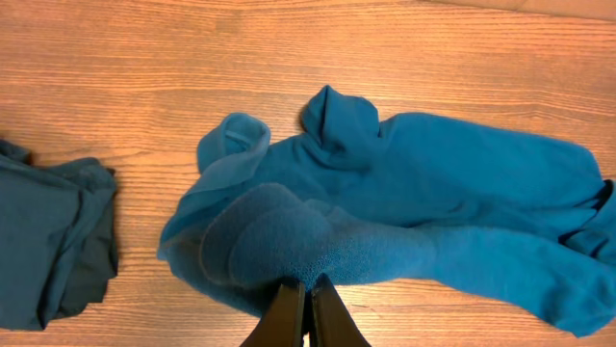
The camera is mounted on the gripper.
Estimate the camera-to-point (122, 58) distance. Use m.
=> approx. 0.413 m
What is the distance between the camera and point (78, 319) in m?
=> approx. 0.368 m
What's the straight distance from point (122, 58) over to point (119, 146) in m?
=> approx. 0.119 m
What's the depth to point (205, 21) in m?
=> approx. 0.433 m
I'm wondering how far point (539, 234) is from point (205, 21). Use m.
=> approx. 0.558 m
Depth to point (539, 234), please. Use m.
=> approx. 0.439 m
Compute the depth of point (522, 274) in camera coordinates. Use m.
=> approx. 0.420 m
